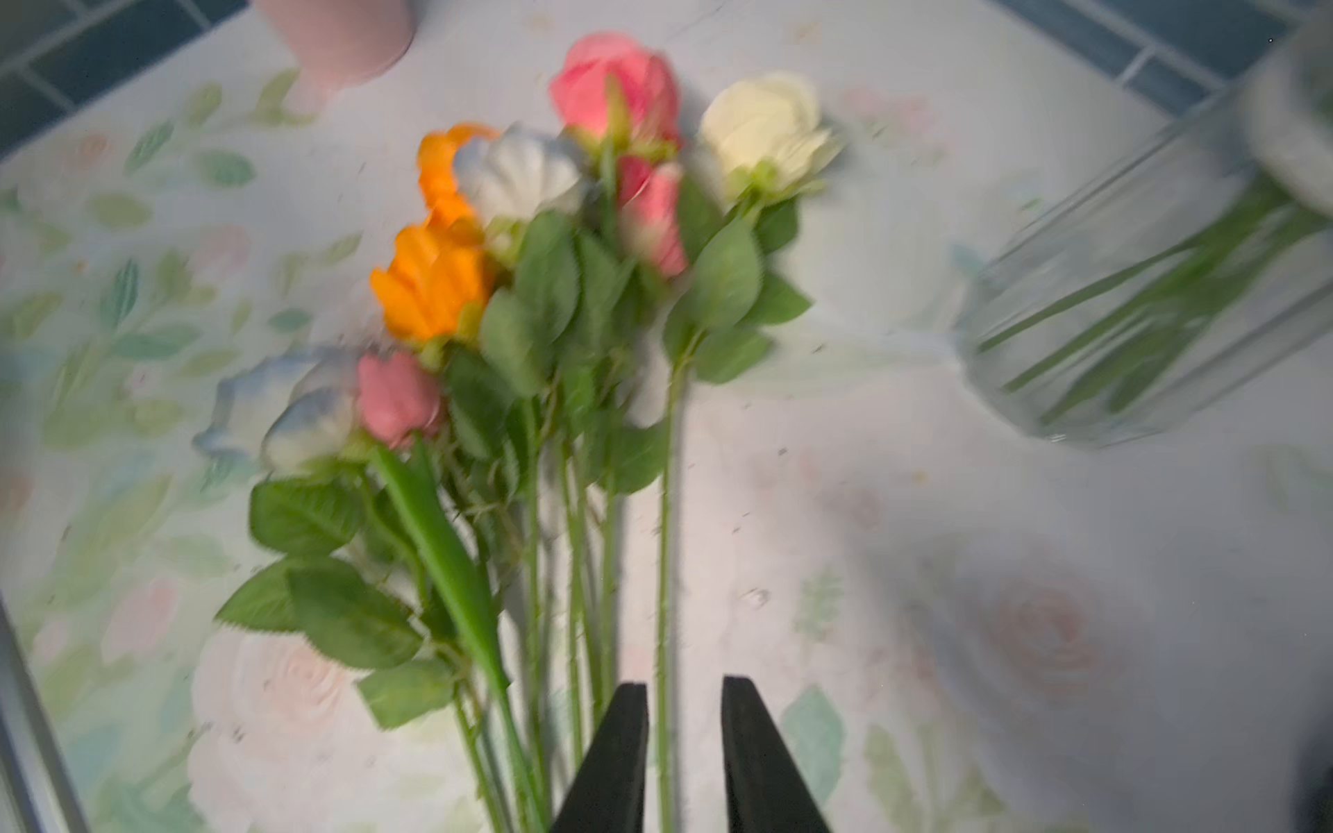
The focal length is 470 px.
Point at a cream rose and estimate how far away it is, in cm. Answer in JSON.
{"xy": [761, 119], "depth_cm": 25.9}
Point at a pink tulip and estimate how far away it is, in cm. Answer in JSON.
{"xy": [400, 391], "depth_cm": 22.7}
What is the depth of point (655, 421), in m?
0.269
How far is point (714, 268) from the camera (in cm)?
26.1
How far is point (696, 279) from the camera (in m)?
0.264
